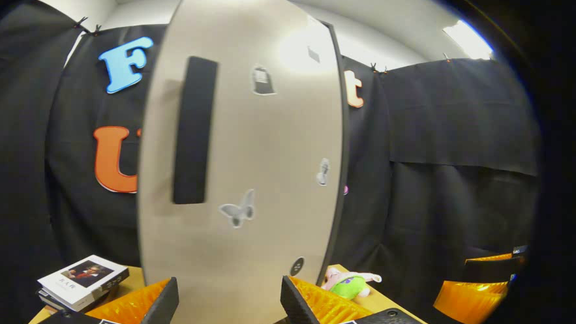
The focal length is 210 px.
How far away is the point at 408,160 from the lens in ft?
3.467

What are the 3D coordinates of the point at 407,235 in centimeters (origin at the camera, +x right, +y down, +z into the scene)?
(70.0, 41.7, 96.9)

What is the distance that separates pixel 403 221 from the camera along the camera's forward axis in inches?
39.80

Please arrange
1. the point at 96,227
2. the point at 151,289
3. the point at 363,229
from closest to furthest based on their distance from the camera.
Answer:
the point at 151,289 → the point at 96,227 → the point at 363,229

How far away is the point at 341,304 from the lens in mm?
95

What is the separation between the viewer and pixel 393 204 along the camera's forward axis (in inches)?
43.41

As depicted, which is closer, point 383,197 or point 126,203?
point 126,203

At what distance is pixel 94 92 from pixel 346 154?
99.2 cm

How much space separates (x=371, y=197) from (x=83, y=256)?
1.499 metres

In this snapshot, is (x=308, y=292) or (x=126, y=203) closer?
(x=308, y=292)

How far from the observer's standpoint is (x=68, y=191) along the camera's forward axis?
18.44 inches

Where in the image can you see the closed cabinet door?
[245,168]

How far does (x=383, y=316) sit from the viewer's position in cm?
6.9

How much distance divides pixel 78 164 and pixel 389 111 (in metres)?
1.660

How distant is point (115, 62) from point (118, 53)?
7.0cm

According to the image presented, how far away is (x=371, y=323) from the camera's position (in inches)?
2.54

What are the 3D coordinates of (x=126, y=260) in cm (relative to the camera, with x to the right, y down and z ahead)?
(-62.1, 43.6, 55.1)

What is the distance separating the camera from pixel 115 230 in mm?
548
